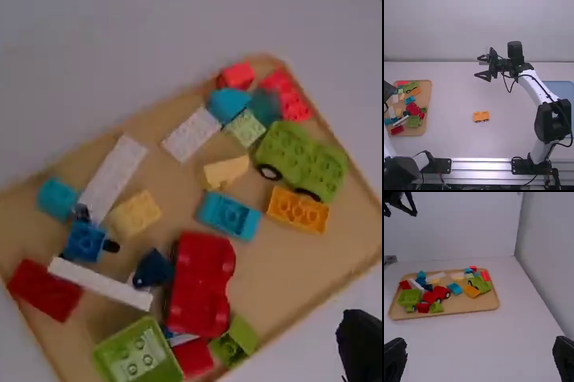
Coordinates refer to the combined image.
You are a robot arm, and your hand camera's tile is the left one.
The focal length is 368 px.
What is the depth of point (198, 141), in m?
0.394
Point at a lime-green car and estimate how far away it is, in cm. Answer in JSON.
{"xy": [300, 161], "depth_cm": 38.5}
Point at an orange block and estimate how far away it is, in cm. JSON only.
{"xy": [296, 211], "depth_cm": 37.9}
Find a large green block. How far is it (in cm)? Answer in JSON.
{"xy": [137, 363], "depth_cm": 33.6}
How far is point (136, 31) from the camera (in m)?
0.424
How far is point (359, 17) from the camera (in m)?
0.458
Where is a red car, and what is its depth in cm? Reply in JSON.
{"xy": [201, 284], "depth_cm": 34.8}
